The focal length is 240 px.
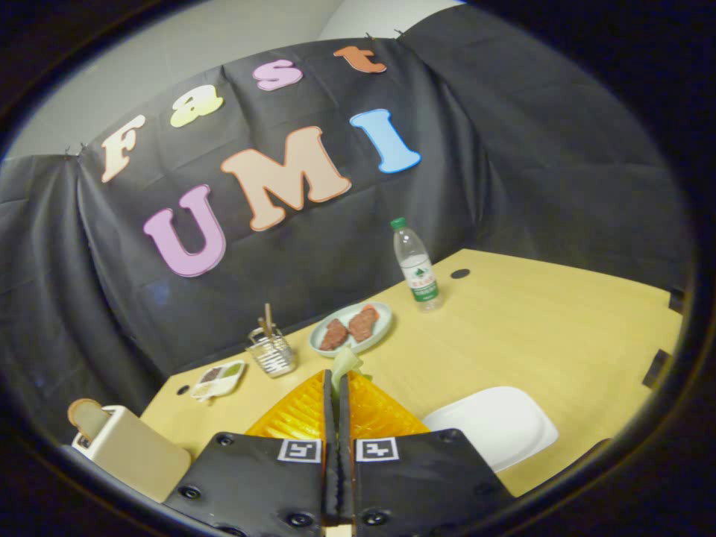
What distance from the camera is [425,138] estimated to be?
0.81m

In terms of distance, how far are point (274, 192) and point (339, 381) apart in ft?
2.51

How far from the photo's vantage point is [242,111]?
2.166 feet

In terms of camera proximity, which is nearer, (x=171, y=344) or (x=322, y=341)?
(x=322, y=341)

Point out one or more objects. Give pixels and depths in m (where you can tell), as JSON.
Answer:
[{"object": "water bottle", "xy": [417, 265]}, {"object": "toaster", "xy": [128, 447]}, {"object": "white tray", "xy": [497, 425], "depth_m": 0.182}, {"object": "leafy greens", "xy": [347, 365], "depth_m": 0.133}]

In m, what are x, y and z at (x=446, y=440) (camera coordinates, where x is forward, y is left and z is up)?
(0.060, -0.032, -0.067)

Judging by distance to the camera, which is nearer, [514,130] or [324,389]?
[324,389]

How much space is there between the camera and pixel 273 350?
48.6 cm

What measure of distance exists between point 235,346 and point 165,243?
0.50 m

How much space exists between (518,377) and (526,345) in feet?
0.23

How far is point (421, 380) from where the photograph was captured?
33.0 cm

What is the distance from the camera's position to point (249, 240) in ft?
2.44

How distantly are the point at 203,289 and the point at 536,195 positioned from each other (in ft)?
4.29

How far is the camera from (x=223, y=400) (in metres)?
0.42

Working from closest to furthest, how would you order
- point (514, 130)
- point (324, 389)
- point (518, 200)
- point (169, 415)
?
point (324, 389) → point (169, 415) → point (514, 130) → point (518, 200)

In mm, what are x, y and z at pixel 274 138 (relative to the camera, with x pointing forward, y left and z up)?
(711, 280, 531)

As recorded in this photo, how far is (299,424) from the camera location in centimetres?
7.9

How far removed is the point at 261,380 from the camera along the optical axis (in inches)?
18.67
